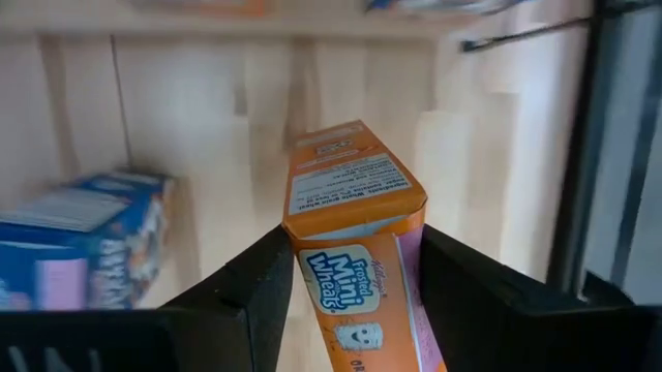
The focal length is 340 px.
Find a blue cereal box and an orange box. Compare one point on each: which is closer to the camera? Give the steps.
Blue cereal box: at (81, 238), depth ≈ 14.0 cm
Orange box: at (355, 200), depth ≈ 9.2 cm
Compare the depths: 9.2 < 14.0
Closer to the camera: orange box
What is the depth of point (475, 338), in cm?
7.1
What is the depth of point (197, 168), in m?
0.26
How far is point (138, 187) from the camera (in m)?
0.21
